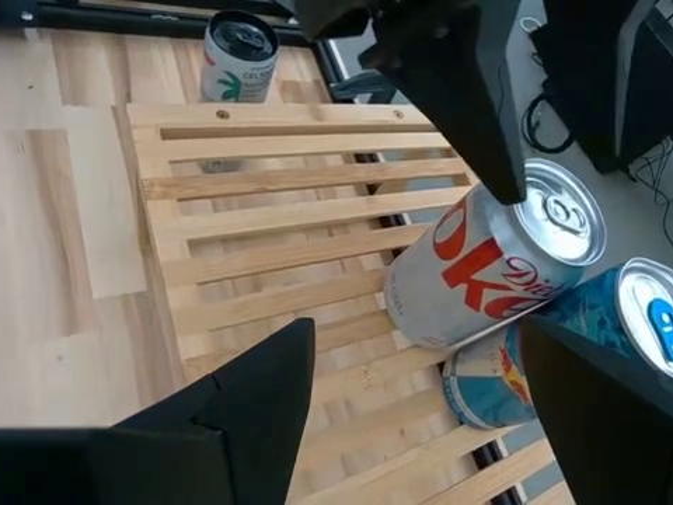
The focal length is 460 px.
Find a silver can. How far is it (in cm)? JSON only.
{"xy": [239, 39], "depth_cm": 36.2}
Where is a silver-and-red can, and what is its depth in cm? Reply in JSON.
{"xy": [501, 254], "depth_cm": 19.5}
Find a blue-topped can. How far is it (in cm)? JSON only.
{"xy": [634, 309], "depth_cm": 17.6}
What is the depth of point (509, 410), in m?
0.23
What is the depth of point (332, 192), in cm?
32.7
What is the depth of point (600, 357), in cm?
8.1
